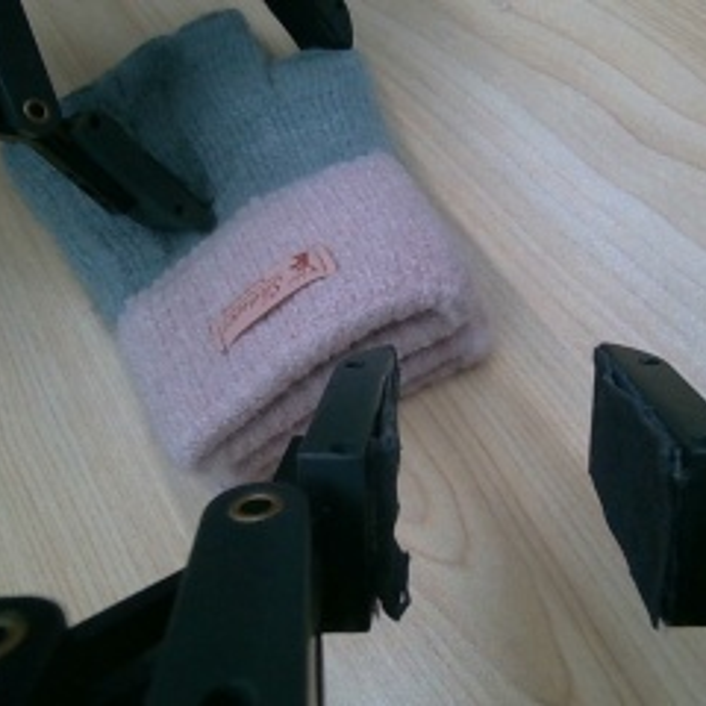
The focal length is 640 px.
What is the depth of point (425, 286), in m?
0.142
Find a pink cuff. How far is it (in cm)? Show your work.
Pixel: (307, 316)
Opposite edges: (145, 401), (450, 235)
Apparent size = sqrt((450 - 145)^2 + (401 - 235)^2) = 347 px
Real size ≈ 8.1 cm
Distance from the camera = focal length * real size / apparent size = 640 * 8.1 / 347 = 14.9 cm
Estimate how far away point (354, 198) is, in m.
0.155
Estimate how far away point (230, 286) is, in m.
0.151
